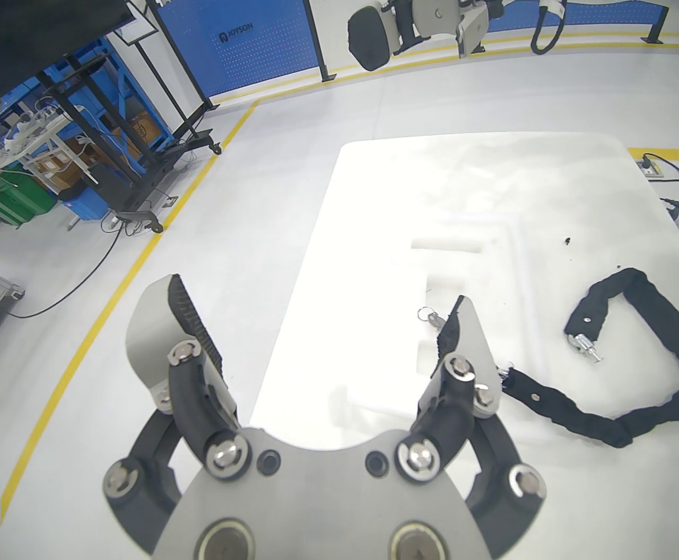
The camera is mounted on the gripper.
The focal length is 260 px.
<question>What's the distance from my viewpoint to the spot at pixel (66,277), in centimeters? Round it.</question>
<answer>185 centimeters.</answer>
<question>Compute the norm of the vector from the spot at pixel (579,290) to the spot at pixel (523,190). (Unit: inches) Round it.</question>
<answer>9 inches.</answer>
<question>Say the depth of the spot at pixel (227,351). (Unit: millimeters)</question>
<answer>1111 millimeters.</answer>
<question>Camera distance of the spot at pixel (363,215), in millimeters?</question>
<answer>486 millimeters.</answer>
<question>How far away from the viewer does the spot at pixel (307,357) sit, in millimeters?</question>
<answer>346 millimeters.</answer>
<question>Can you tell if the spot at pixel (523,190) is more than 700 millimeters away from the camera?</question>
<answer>No.</answer>
